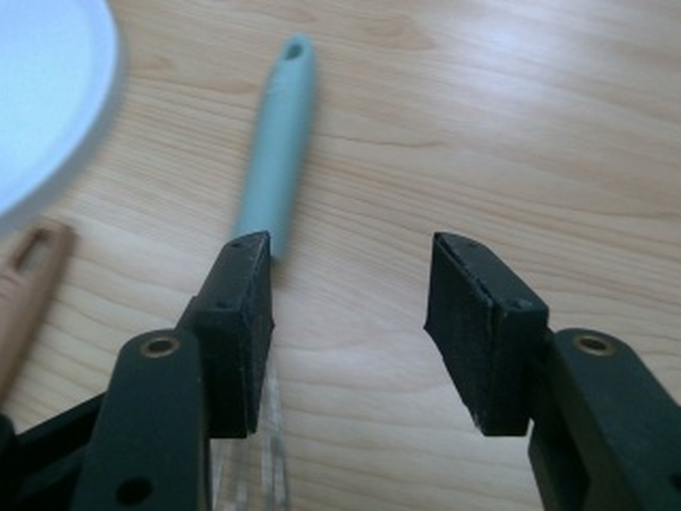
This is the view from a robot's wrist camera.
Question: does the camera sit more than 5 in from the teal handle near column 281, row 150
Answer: Yes

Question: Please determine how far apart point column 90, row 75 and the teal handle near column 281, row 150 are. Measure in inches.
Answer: 4.3

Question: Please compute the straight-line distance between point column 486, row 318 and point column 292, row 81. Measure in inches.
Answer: 6.5

